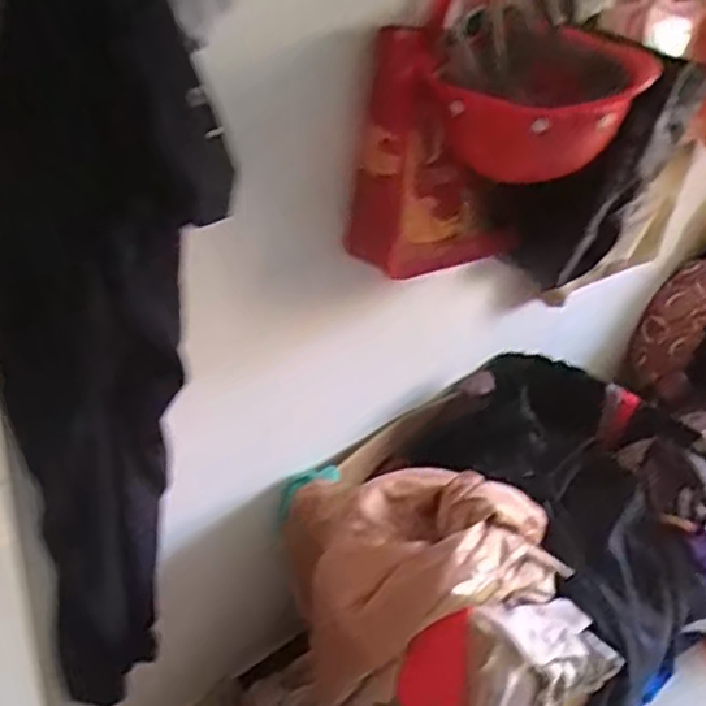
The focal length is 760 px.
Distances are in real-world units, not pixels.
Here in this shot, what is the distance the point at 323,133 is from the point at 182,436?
502 mm

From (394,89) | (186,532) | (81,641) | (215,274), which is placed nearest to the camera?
(394,89)

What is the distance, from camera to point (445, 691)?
1083 mm

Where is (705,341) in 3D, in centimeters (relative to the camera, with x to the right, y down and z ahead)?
(86.7, -3.0, 188.8)

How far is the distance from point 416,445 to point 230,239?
0.626 metres

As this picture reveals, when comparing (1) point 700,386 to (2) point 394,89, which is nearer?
(2) point 394,89

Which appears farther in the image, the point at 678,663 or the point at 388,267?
the point at 678,663

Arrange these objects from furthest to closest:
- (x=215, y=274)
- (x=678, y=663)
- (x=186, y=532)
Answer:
(x=678, y=663) > (x=186, y=532) > (x=215, y=274)

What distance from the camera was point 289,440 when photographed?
1.275 m

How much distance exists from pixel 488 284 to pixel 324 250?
0.358 m

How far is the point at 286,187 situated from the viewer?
3.028ft

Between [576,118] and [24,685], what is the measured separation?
92.2 cm

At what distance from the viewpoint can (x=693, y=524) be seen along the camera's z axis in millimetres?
1339

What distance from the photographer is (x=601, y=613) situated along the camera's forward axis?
128.8cm

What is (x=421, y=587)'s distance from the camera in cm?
107.9

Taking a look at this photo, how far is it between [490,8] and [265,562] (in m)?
0.956

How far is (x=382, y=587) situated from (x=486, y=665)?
0.172 m

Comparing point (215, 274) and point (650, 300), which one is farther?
point (650, 300)

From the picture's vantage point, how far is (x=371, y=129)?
2.912ft

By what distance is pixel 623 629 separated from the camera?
128.2 centimetres

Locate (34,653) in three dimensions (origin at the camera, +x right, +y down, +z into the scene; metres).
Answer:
(-0.398, 0.375, 0.965)

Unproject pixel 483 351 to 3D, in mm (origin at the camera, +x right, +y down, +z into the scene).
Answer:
(247, -3, 1454)

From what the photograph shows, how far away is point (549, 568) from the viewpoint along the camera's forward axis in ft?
4.029
